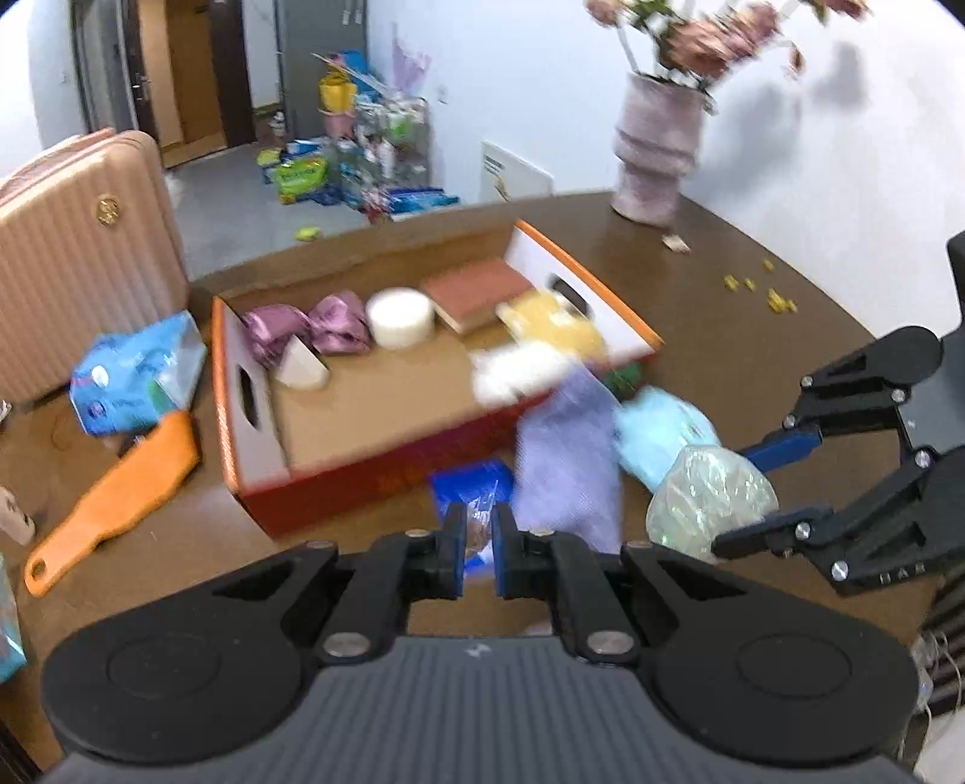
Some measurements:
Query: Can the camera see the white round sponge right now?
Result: Yes.
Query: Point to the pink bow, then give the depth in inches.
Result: 314,320, 15.1 inches
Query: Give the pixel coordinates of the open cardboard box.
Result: 254,386
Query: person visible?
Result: No.
